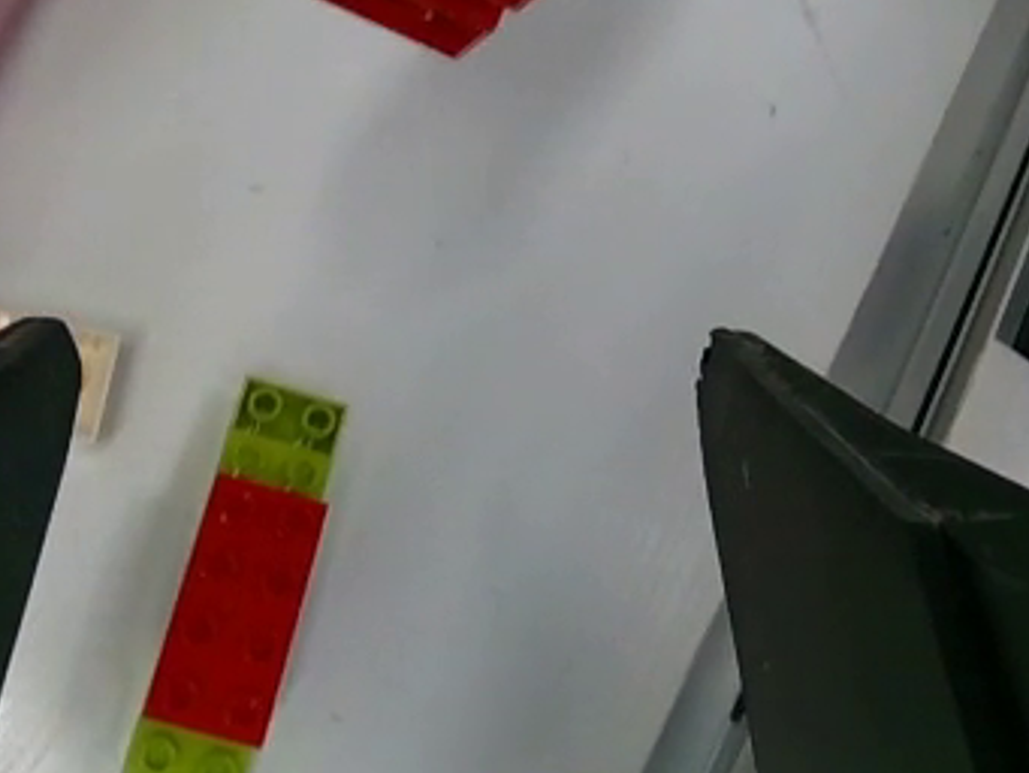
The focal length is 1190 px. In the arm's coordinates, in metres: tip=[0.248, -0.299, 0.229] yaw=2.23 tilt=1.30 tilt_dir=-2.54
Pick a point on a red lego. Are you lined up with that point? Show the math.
Red lego: pixel (233, 620)
Where the gripper would land, going straight down: (250, 555)
Offset right in the picture ≈ -0.003 m
Offset up in the picture ≈ -0.015 m
Picture right, in the arm's axes = (cos(yaw), sin(yaw)) = (cos(2.23), sin(2.23)) = (-0.612, 0.790)
Picture up, in the arm's axes = (-sin(yaw), cos(yaw)) = (-0.790, -0.612)
Move = offset right × picture right + offset up × picture up = -0.003 × (-0.612, 0.790) + (-0.015) × (-0.790, -0.612) = (0.014, 0.007) m
Target = tip + move = (0.248, -0.299) + (0.014, 0.007) = (0.262, -0.292) m
Length of the move = √(0.014² + 0.007²) = 0.016 m
Lined up (within 0.02 m)? 0.016 < 0.02, so yes
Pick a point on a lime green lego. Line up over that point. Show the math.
Lime green lego: pixel (194, 765)
Where the gripper would land, going straight down: (250, 555)
Offset right in the picture ≈ -0.009 m
Offset up in the picture ≈ -0.050 m
Picture right, in the arm's axes = (cos(yaw), sin(yaw)) = (cos(2.23), sin(2.23)) = (-0.612, 0.790)
Picture up, in the arm's axes = (-sin(yaw), cos(yaw)) = (-0.790, -0.612)
Move = offset right × picture right + offset up × picture up = -0.009 × (-0.612, 0.790) + (-0.050) × (-0.790, -0.612) = (0.045, 0.023) m
Target = tip + move = (0.248, -0.299) + (0.045, 0.023) = (0.293, -0.276) m
Length of the move = √(0.045² + 0.023²) = 0.051 m
Already lined up (within 0.02 m)? 0.051 ≥ 0.02, so no
